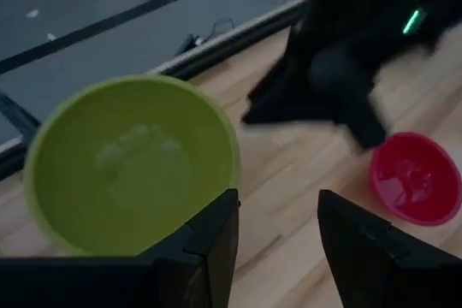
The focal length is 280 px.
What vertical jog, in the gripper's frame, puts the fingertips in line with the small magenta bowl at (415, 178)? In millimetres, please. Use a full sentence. The TCP, moving up or down in the end effector's frame to center on the small magenta bowl at (415, 178), needs to go 99 millimeters down.
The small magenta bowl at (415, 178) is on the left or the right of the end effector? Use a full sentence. Relative to the gripper, the small magenta bowl at (415, 178) is on the right.
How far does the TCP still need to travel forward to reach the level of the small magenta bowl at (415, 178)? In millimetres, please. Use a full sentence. In the pointing direction, the distance still to close between the jaws and the small magenta bowl at (415, 178) is 243 millimeters.
